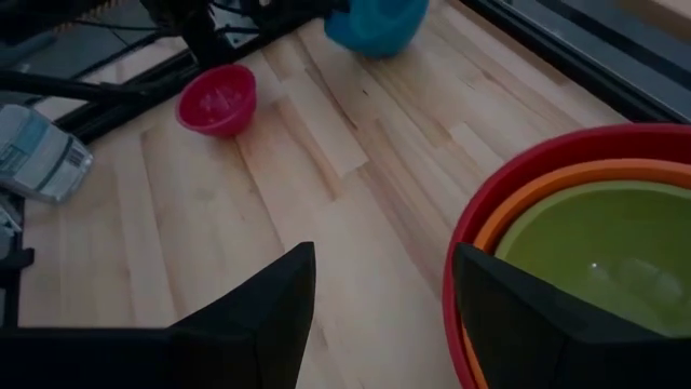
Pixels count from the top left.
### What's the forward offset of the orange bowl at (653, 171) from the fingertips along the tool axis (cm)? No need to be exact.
Approximately 14 cm

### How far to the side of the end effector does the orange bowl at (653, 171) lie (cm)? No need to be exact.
Right by 20 cm

